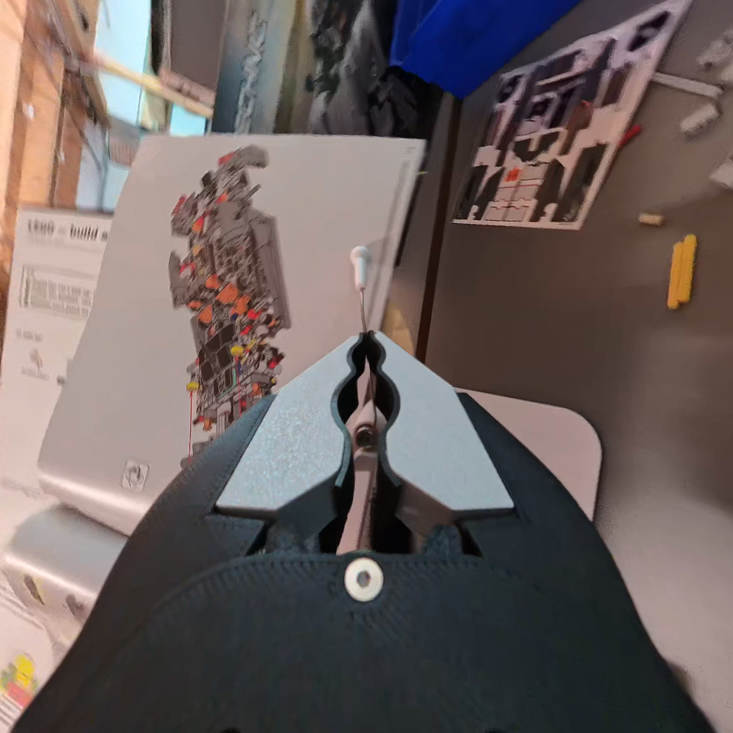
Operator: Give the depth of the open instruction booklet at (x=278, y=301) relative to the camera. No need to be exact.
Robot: 17 cm.
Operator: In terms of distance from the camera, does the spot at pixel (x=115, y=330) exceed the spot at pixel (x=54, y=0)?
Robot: No.
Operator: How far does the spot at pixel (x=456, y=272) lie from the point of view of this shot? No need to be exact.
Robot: 35 cm.
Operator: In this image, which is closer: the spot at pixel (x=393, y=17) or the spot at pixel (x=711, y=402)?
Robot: The spot at pixel (x=711, y=402).
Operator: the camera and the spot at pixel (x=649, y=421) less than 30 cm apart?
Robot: Yes.
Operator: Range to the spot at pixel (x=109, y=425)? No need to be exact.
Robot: 19 cm.
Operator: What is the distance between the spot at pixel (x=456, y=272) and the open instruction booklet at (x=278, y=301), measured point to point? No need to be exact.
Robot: 25 cm.
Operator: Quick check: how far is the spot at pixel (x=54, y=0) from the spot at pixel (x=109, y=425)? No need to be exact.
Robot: 724 cm.
